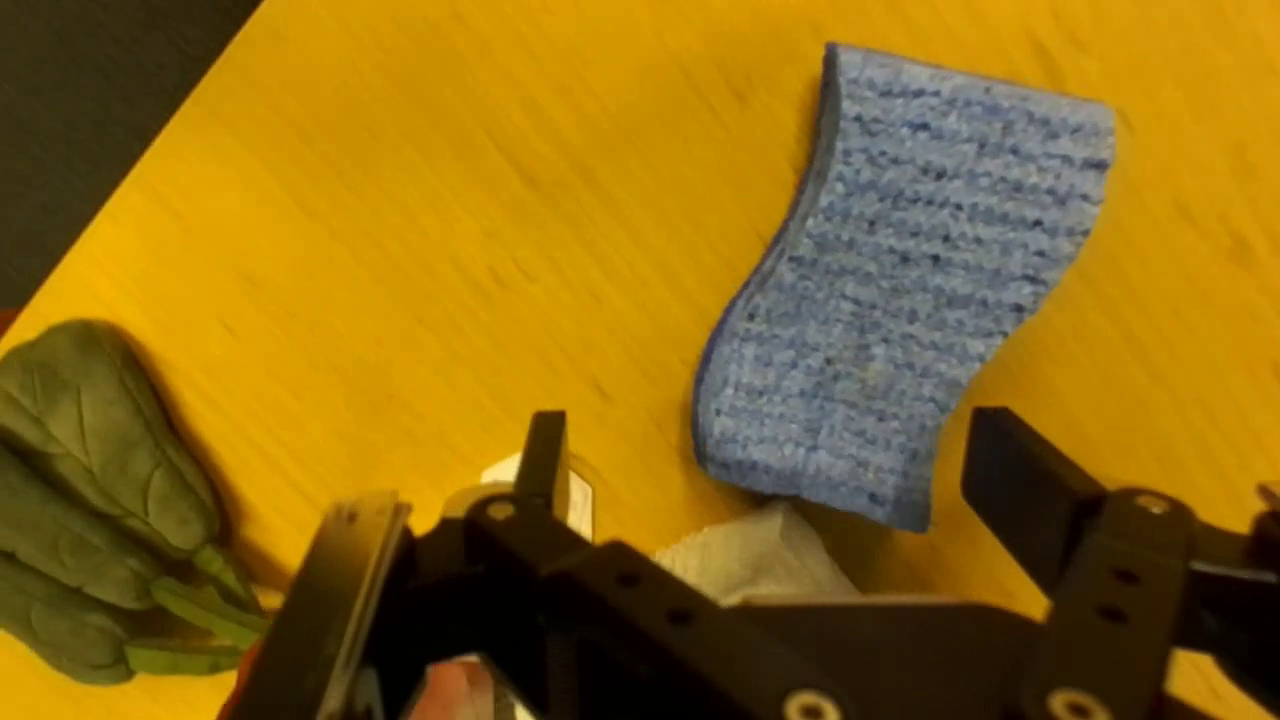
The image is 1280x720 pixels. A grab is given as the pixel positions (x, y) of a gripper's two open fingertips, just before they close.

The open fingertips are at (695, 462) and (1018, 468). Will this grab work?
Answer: No

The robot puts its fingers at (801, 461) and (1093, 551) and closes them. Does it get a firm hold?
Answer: No

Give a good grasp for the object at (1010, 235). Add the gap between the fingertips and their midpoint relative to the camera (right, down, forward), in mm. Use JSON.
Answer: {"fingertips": [[710, 241], [1018, 343]], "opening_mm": 85, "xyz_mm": [58, -18, 192]}

